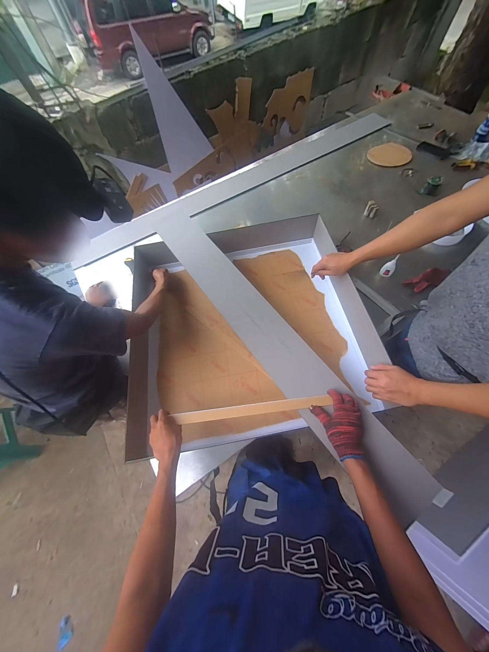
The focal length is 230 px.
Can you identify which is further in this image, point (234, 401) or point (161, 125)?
point (161, 125)

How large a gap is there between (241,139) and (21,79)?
123.6 centimetres

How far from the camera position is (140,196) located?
167.0cm

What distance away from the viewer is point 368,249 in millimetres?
723

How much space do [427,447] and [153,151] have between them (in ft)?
8.113

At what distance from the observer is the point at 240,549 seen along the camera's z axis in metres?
0.295

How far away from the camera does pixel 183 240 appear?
918mm

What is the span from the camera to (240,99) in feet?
5.084

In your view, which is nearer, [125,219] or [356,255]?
[125,219]

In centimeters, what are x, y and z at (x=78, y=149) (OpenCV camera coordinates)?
(-95.6, -101.0, 132.7)

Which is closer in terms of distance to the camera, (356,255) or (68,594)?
(356,255)

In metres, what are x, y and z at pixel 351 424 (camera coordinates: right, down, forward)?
(0.248, 0.229, 0.538)

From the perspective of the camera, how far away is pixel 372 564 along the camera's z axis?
375mm

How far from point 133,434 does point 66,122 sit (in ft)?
5.325

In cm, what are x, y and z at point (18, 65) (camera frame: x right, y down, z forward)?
(-100.4, -115.6, 102.7)

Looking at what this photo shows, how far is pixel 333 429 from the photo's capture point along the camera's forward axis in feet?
1.808

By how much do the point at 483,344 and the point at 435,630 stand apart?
494mm

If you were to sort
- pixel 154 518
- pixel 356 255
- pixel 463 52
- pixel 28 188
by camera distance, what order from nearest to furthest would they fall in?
pixel 28 188
pixel 154 518
pixel 356 255
pixel 463 52

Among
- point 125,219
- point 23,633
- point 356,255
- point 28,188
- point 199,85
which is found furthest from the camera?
point 199,85

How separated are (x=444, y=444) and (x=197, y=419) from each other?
1567 millimetres

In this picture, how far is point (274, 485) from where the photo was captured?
1.519 ft

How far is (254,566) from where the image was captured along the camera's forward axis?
0.859ft

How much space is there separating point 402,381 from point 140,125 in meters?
1.886
